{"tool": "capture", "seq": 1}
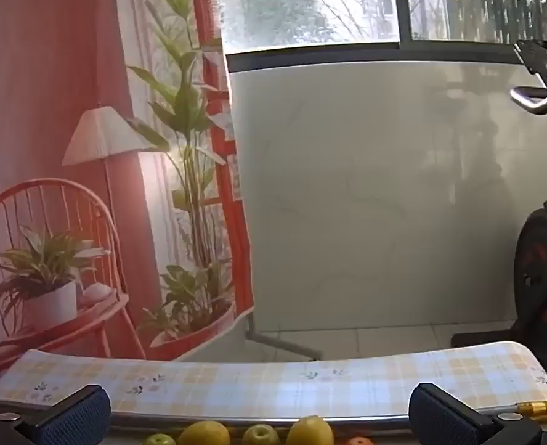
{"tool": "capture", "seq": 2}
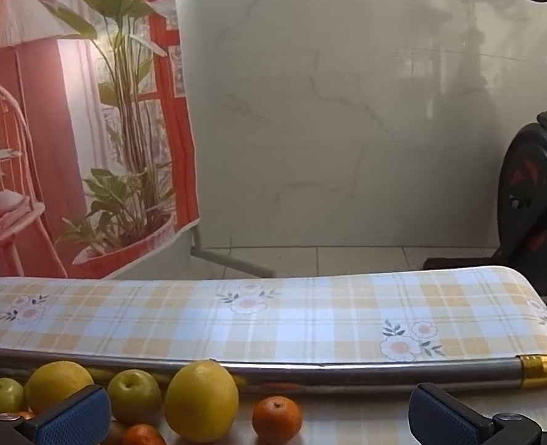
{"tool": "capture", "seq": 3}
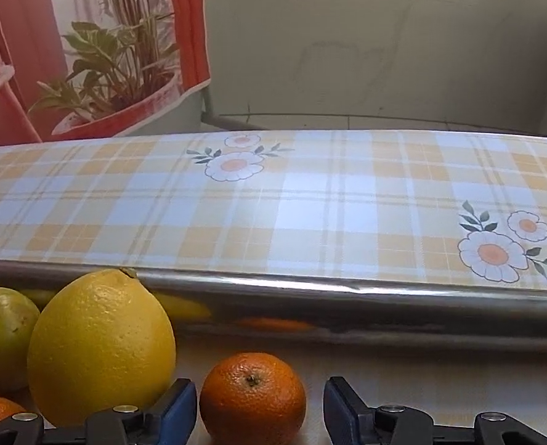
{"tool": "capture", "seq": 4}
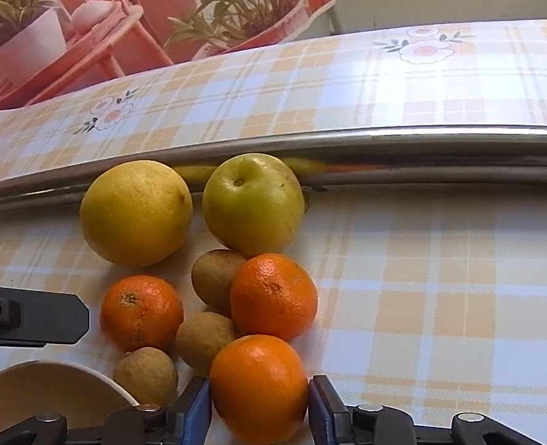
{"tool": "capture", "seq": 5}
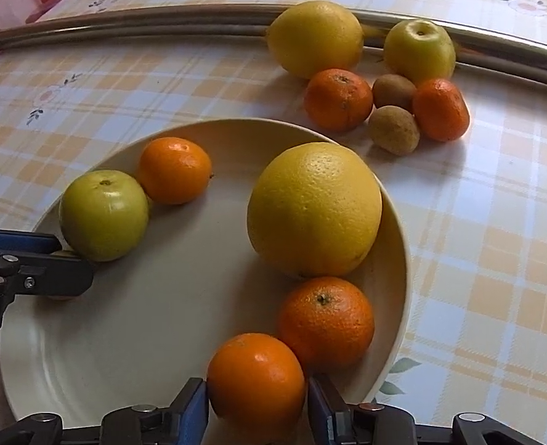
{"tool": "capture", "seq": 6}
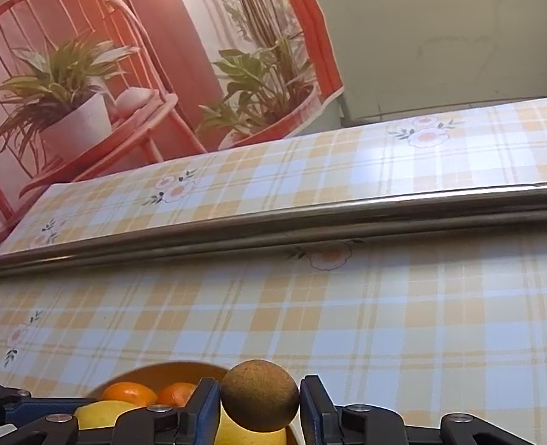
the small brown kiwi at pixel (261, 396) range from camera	0.13 m
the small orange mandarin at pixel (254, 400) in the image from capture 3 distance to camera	0.14 m
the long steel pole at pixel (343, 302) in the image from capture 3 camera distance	0.18 m
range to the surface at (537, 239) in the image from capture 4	0.18 m
